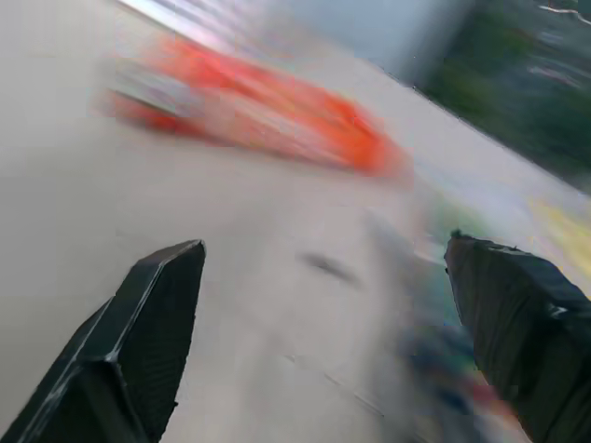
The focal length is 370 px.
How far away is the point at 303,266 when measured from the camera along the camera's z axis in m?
0.19

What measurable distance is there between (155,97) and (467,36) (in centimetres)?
85.5

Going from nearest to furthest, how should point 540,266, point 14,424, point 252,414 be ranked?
point 14,424, point 540,266, point 252,414

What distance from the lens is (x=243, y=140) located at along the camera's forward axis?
23.1 cm

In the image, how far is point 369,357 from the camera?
16.3cm

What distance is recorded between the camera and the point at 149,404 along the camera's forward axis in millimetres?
65

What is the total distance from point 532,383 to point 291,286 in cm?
11.8

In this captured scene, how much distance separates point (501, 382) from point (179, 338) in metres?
0.07

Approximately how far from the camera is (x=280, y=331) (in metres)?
0.16

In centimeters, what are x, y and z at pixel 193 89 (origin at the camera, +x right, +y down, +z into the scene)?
(-6.1, -7.9, 21.8)

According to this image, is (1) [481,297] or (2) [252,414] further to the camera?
(2) [252,414]

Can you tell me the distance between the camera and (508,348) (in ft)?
0.24

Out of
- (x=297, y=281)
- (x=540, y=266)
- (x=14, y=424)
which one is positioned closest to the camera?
(x=14, y=424)

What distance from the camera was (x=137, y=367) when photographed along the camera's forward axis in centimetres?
6.1

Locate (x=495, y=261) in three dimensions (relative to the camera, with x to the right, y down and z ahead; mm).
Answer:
(43, 8, 78)

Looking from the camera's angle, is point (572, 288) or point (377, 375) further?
point (377, 375)

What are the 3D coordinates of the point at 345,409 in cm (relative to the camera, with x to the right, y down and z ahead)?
(1.9, 7.3, 14.2)

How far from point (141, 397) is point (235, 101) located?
0.20 meters

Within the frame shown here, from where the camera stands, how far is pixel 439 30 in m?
0.87

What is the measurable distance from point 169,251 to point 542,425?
8.0cm

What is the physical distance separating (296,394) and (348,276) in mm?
72

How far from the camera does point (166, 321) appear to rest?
72 mm
